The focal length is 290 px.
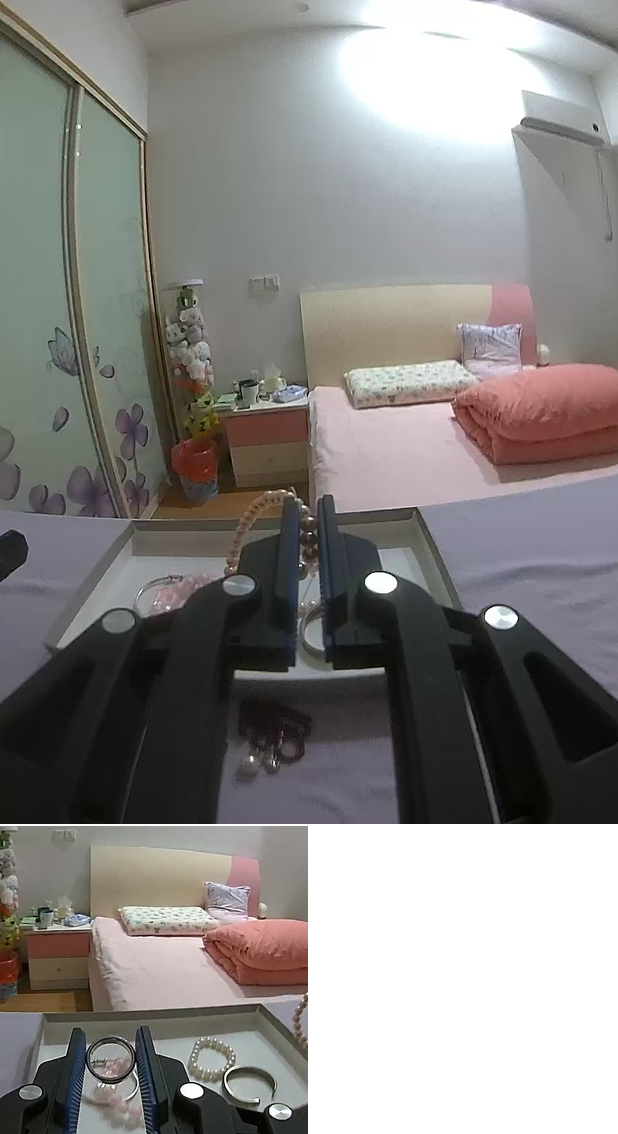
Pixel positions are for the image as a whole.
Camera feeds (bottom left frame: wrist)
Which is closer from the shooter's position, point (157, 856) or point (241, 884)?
point (157, 856)

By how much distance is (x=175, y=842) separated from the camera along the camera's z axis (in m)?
2.149

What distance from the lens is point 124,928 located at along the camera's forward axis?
1.969m

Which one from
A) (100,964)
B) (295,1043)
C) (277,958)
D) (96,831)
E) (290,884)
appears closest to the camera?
(295,1043)

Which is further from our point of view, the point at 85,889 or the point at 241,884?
the point at 241,884

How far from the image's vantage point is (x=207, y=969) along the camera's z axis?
57.39 inches

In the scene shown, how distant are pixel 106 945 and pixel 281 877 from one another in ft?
6.304

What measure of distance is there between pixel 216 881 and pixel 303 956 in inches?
48.56

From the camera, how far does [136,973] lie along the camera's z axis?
1.335m

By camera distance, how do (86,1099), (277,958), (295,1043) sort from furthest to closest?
(277,958), (295,1043), (86,1099)

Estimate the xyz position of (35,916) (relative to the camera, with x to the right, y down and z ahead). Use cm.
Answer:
(-88.7, -48.0, 203.1)

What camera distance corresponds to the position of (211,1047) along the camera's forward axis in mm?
381

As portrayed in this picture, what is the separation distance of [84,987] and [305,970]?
1.464 meters

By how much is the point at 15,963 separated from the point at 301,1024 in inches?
70.71

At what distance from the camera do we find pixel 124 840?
204.4 centimetres

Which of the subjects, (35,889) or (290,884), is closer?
(35,889)

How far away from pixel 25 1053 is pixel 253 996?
1.084 m

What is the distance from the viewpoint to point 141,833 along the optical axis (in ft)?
6.755

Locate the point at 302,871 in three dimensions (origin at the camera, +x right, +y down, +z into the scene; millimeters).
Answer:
(1547, -1059, 2551)

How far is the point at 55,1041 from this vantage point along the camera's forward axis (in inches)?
14.00

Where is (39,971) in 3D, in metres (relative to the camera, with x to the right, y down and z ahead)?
(-0.803, -0.052, 1.937)

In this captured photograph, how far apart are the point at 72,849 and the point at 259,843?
5.422 ft

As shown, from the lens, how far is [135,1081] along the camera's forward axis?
1.022 feet
